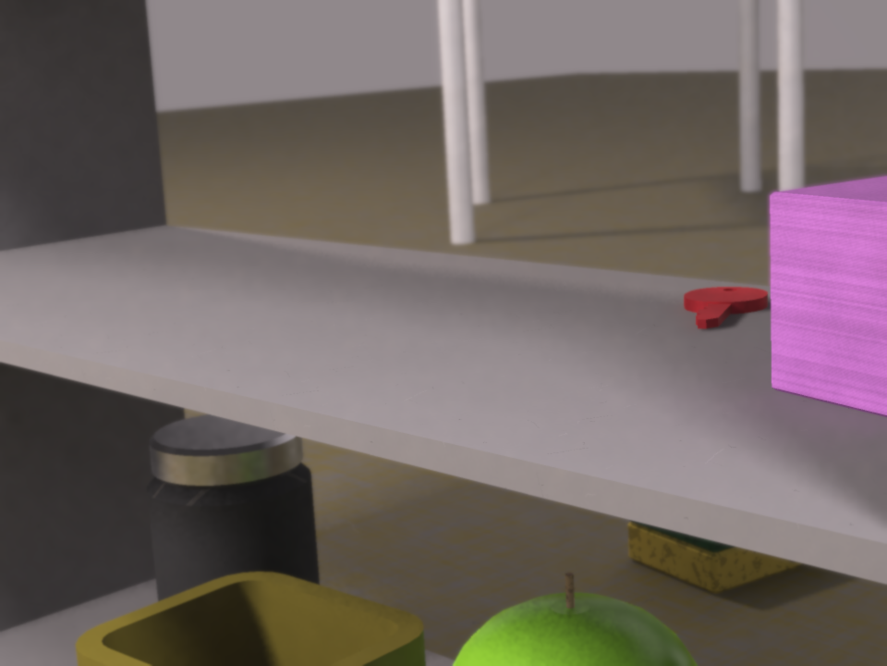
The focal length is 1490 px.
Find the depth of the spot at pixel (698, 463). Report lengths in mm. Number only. 279
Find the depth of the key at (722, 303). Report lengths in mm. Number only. 413
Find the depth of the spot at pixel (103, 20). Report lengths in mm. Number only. 647
